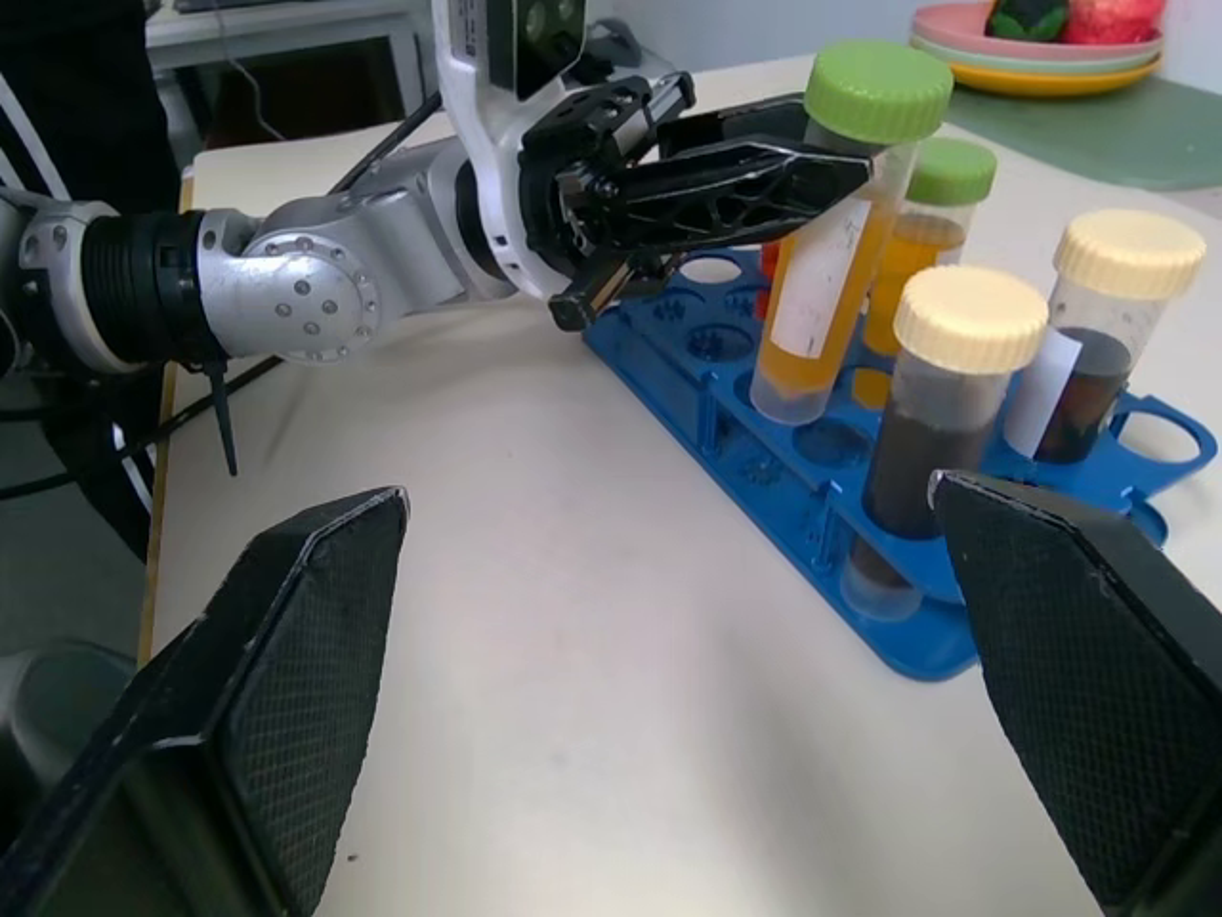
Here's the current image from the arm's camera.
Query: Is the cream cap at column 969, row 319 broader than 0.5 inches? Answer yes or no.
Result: yes
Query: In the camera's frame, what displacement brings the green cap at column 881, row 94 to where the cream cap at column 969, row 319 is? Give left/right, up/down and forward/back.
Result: right: 0.6 inches; down: 2.5 inches; back: 0.7 inches
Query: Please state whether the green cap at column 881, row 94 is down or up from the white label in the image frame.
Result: up
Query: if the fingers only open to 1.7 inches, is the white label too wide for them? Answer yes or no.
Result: no
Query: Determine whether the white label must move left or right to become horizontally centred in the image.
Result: left
